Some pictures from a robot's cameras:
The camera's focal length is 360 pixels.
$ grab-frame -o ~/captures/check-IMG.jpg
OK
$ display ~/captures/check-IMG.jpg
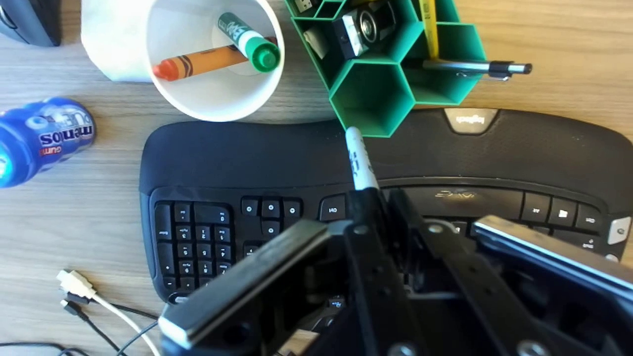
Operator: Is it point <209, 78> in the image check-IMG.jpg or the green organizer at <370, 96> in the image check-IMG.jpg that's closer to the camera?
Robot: Point <209, 78> in the image check-IMG.jpg is closer to the camera.
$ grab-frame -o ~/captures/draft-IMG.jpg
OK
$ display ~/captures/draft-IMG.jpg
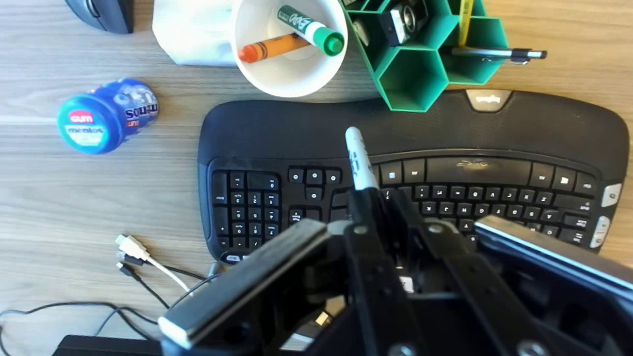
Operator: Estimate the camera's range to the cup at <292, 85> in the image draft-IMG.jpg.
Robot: Around 30.5 cm.
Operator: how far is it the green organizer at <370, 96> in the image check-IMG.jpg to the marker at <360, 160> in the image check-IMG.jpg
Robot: My estimate is 14.0 cm.
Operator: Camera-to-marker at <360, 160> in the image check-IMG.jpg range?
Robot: Roughly 19.0 cm.
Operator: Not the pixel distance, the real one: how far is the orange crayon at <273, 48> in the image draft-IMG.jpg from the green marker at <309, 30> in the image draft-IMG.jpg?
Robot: About 3.3 cm, straight-line.
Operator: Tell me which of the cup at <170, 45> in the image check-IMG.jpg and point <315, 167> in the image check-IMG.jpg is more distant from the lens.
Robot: It's point <315, 167> in the image check-IMG.jpg.
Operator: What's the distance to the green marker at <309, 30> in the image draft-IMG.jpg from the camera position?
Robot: It's 28.9 cm away.
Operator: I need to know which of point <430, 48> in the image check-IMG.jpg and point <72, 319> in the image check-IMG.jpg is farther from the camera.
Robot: Point <72, 319> in the image check-IMG.jpg is deeper.
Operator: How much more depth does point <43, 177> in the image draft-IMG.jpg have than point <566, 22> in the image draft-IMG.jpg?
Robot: Point <43, 177> in the image draft-IMG.jpg sits 9.2 cm further back.
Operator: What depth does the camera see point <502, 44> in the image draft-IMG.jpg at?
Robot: I'd estimate 29.5 cm.
